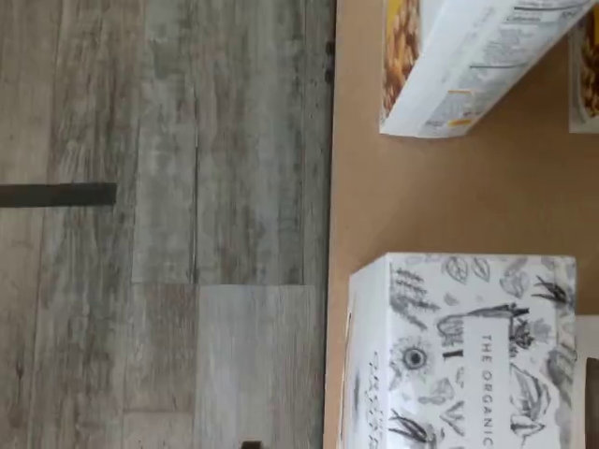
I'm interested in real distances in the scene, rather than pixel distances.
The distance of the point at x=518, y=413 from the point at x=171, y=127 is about 362 millimetres.
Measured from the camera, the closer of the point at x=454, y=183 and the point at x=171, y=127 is the point at x=454, y=183.
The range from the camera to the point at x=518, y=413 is 180 millimetres.
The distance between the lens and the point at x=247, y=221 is 452 millimetres.
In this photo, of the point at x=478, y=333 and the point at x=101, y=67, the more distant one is the point at x=101, y=67.
